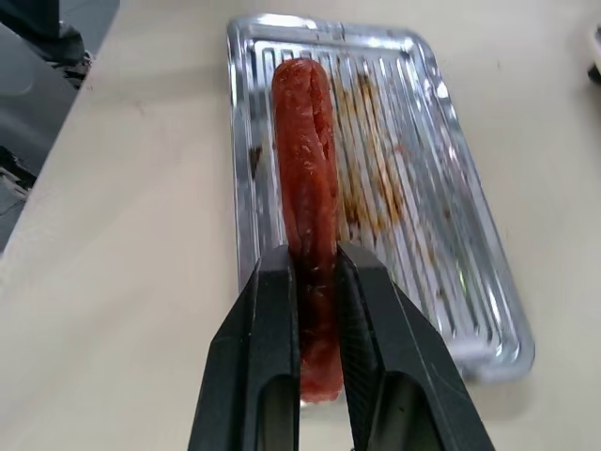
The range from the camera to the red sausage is 0.089 meters.
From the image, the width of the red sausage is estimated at 0.012 meters.
